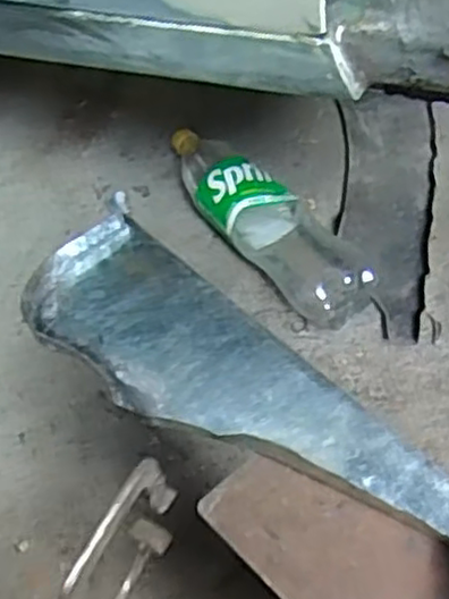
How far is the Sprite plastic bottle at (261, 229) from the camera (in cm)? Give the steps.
Opposite edges: (175, 131), (358, 313)
True size ≈ 29.7 cm
Size in pixels = sqrt((358 - 175)^2 + (313 - 131)^2) = 258 px
Focal length ≈ 780 px
Distance from the camera = focal length * true size / size in pixels = 780 * 29.7 / 258 = 89.8 cm
